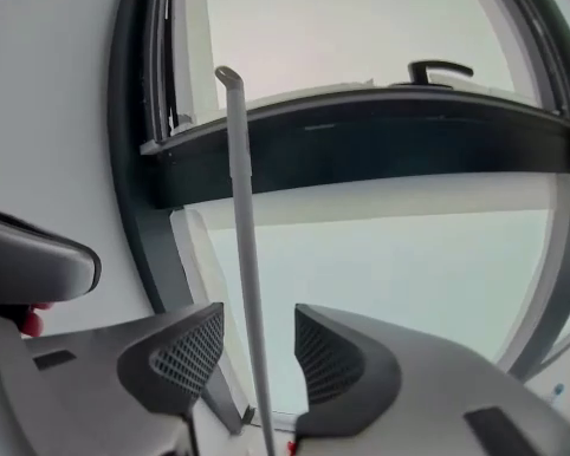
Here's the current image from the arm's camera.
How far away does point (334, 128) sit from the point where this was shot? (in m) roughly 0.186 m
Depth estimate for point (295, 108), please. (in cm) roughly 18.5 cm
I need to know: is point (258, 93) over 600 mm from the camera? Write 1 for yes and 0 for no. 0
